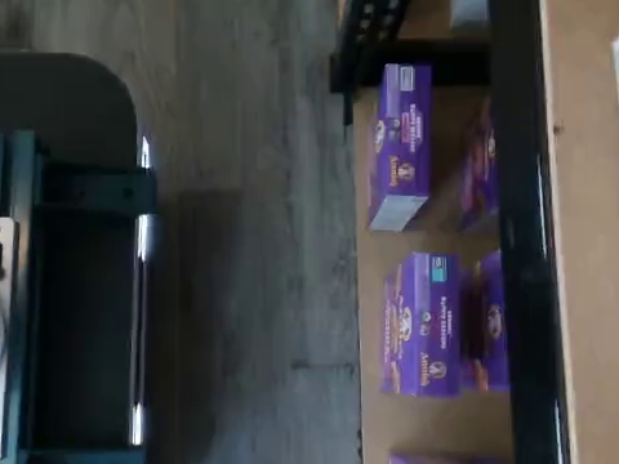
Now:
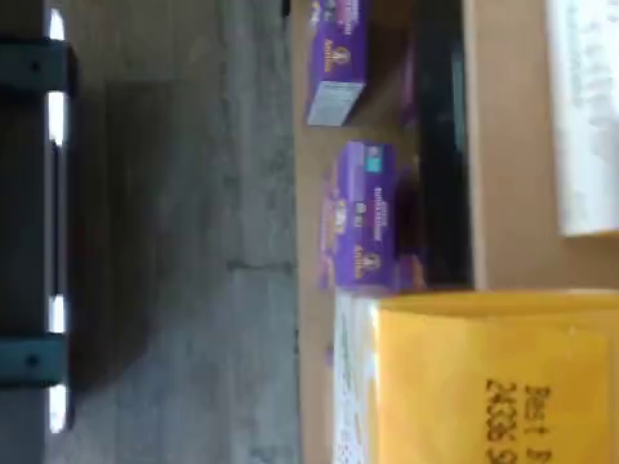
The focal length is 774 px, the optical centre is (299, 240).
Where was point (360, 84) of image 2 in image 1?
[424, 197]
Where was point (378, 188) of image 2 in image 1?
[443, 298]
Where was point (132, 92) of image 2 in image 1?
[202, 199]
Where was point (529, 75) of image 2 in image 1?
[612, 245]
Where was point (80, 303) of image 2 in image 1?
[150, 403]
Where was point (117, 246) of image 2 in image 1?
[186, 347]
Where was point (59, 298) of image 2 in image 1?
[141, 408]
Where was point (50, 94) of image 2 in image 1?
[141, 217]
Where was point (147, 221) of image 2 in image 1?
[215, 322]
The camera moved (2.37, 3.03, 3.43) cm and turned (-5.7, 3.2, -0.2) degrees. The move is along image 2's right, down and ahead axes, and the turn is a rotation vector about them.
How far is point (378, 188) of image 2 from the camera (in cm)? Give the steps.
In image 1: (443, 298)
Lens distortion: small
Corrected for the turn = (443, 298) rotated by (5.7, -3.2, 0.2) degrees = (398, 221)
Shift in y = 221 - 188 = 33 px
Pixels from centre = 221 - 240 = -19 px
Depth = (focal length * move down - pixels from centre * move ahead) / shift = (774 * 3.03 - (-19) * 3.43) / 33 = (2345.22 - (-65.17)) / 33 = 2410.39 / 33 = 73.0 cm
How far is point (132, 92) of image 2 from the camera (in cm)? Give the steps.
In image 1: (202, 199)
Lens distortion: small
Corrected for the turn = (202, 199) rotated by (5.7, -3.2, 0.2) degrees = (157, 120)
Shift in y = 120 - 92 = 28 px
Pixels from centre = 120 - 240 = -120 px
Depth = (focal length * move down - pixels from centre * move ahead) / shift = (774 * 3.03 - (-120) * 3.43) / 28 = (2345.22 - (-411.6)) / 28 = 2756.82 / 28 = 98.5 cm
